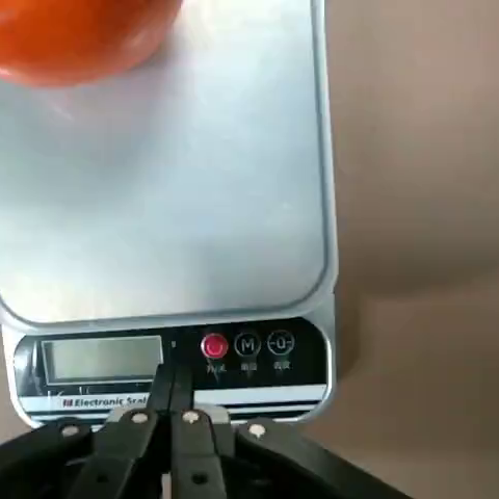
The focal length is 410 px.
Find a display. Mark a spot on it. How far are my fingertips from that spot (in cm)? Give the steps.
Where the fingertips would meet: at (177, 386), depth: about 15.6 cm
Display: at (74, 361), depth: about 18.2 cm
Forward = object depth - fingertip depth = 18.2 - 15.6 = 2.6 cm
Right of the fingertips: about -4.8 cm
Down from the fingertips: about -0.3 cm
Straight-line distance = sqrt(forward^2 + right^2 + down^2) = sqrt(2.6^2 + (-4.8)^2 + (-0.3)^2) = 5.5 cm
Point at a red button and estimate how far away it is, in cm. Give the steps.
Position in the image: (214, 345)
Edge pixels: (201, 346), (228, 346)
Size in pixels = 228 - 201 = 27 px
Real size: about 1.2 cm
Distance = focal length * real size / size in pixels = 410 * 1.2 / 27 = 18.2 cm
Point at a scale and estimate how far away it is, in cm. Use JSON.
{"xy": [152, 203], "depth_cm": 15.7}
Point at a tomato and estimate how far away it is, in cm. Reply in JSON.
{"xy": [32, 42], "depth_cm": 10.3}
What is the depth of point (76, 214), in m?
0.158
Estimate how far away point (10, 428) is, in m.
0.207
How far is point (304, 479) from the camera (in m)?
0.087
